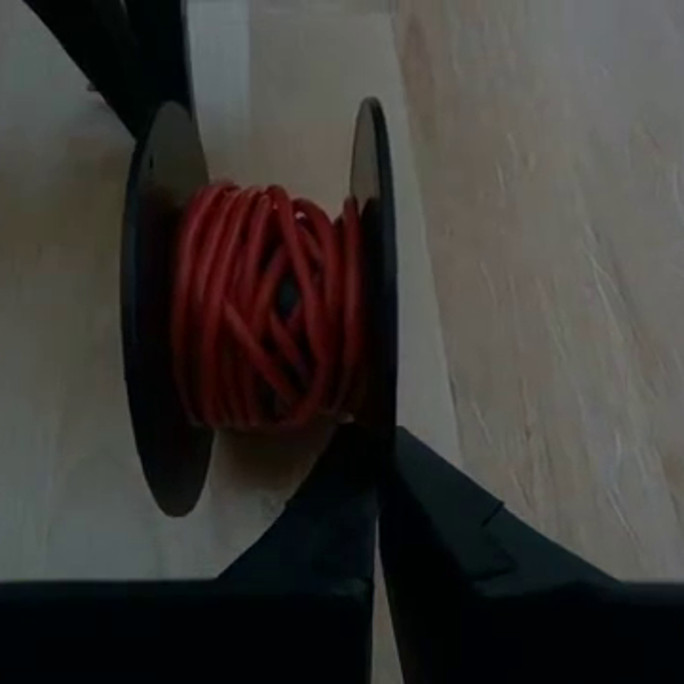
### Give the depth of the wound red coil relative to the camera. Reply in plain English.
Looking through the camera, the wound red coil is about 0.094m away.

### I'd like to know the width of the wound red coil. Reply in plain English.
In reality, the wound red coil is 0.028m wide.

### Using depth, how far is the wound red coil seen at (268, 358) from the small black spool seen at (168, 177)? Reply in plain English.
In the real scene, the wound red coil seen at (268, 358) and the small black spool seen at (168, 177) are separated by 0.034m, point to point.

